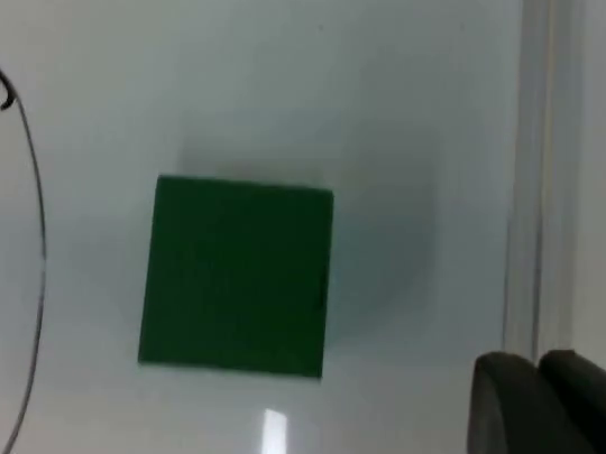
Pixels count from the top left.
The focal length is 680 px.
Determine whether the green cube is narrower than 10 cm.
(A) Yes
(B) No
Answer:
A
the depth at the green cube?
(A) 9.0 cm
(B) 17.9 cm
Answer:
B
